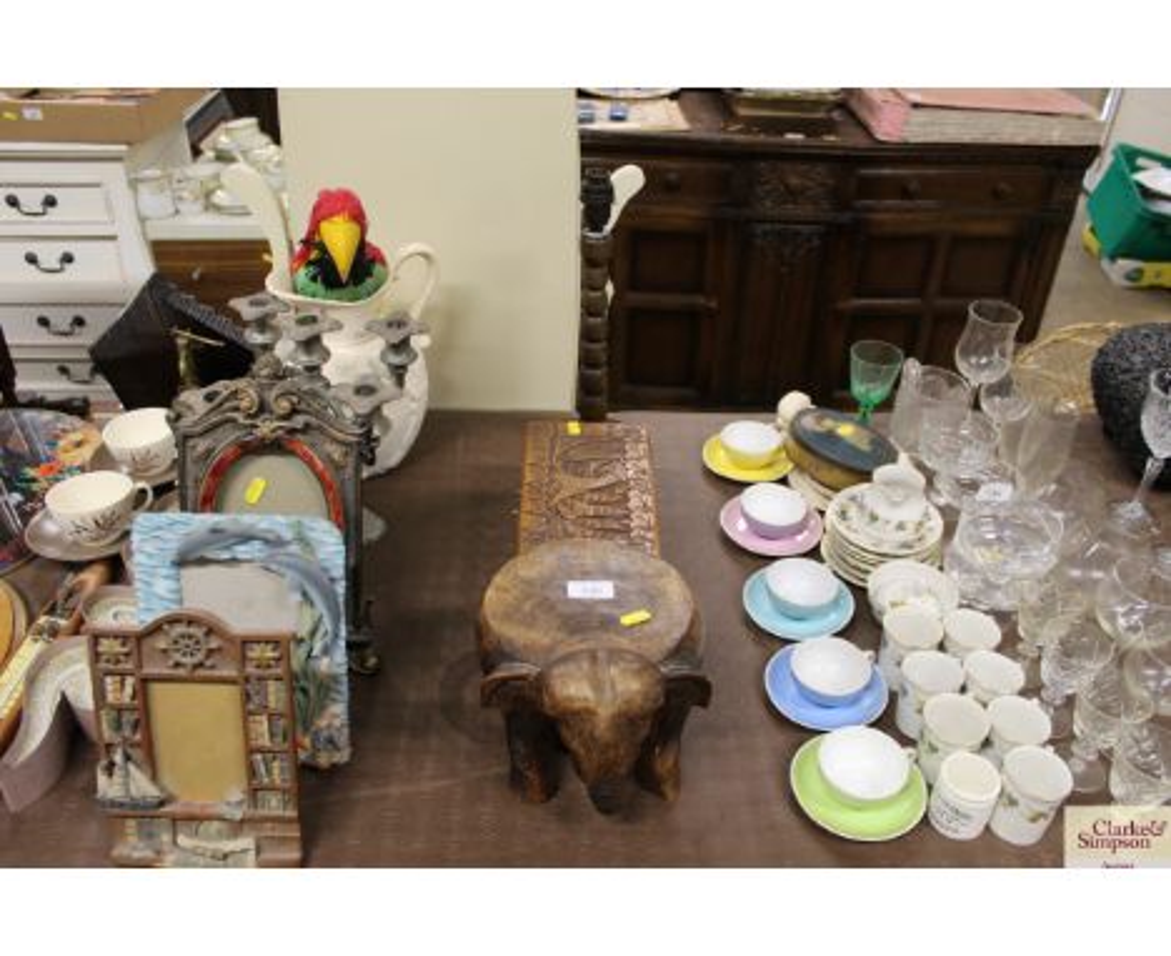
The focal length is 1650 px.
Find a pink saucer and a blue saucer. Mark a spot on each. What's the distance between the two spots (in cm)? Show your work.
Pink saucer: at (769, 544), depth: about 210.3 cm
Blue saucer: at (814, 709), depth: about 185.8 cm
Difference across the image: about 17.8 cm
Depth difference = 210.3 - 185.8 = 24.5 cm
Straight-line distance = sqrt(difference across the image^2 + depth difference^2) = sqrt(17.8^2 + 24.5^2) = 30.3 cm
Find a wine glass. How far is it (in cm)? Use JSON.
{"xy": [1102, 724], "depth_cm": 178.9}
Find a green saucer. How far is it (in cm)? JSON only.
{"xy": [846, 814], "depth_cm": 173.8}
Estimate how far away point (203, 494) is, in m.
1.838
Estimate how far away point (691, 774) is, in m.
1.792
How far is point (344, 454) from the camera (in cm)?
183.6
